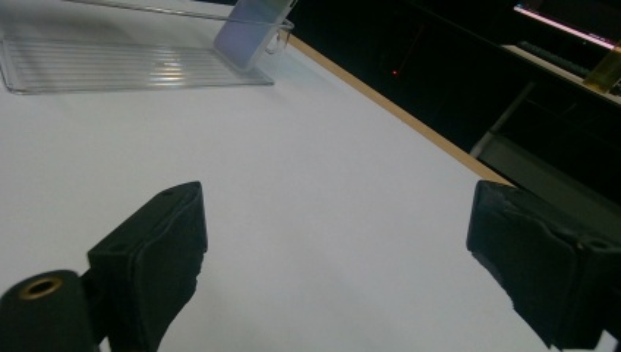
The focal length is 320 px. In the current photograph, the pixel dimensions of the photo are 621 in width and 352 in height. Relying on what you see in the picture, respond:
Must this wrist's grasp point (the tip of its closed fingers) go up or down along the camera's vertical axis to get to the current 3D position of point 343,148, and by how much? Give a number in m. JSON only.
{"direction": "up", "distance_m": 0.035}

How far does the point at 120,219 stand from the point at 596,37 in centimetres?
167.1

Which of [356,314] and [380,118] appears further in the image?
[380,118]

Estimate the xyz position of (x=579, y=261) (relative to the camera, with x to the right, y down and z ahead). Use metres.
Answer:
(0.052, 0.016, 0.061)

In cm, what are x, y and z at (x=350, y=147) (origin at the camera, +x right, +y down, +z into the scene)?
(4.4, -3.0, 34.3)

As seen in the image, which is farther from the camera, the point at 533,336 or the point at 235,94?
the point at 235,94

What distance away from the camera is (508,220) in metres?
0.078

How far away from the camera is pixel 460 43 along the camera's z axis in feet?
3.241

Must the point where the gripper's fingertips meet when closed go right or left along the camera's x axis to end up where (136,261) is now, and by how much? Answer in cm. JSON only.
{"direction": "left", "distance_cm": 4.0}

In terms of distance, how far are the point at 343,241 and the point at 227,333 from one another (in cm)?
10.5

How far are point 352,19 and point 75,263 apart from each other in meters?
1.718

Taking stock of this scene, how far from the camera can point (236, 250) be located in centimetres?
19.7

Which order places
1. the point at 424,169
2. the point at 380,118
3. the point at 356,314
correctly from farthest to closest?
the point at 380,118 > the point at 424,169 > the point at 356,314

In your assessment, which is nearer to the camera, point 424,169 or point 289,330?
point 289,330

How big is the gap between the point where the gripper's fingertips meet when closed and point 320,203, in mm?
145

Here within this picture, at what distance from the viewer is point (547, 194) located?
1.489 meters

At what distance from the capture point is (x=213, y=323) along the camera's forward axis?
0.522 ft

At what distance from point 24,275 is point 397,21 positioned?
180.0 centimetres

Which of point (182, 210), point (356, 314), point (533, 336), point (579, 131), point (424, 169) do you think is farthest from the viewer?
point (579, 131)

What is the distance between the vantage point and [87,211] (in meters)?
0.181

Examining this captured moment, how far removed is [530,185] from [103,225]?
5.871 ft

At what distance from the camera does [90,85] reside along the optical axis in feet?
0.879

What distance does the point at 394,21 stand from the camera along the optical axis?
1.614 metres

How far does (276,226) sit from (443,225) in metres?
0.161

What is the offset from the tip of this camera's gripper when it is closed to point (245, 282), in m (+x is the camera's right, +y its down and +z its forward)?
(-0.046, 0.055, 0.070)

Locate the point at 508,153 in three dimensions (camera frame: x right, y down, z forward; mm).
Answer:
(965, -109, 1534)

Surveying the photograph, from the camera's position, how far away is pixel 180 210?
2.98 inches
